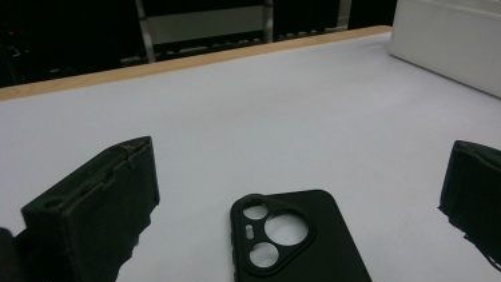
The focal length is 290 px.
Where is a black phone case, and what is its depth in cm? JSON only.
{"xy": [318, 270], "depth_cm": 16.8}
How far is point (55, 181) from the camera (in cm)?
23.5
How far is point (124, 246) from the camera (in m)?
0.074
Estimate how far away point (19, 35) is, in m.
1.519
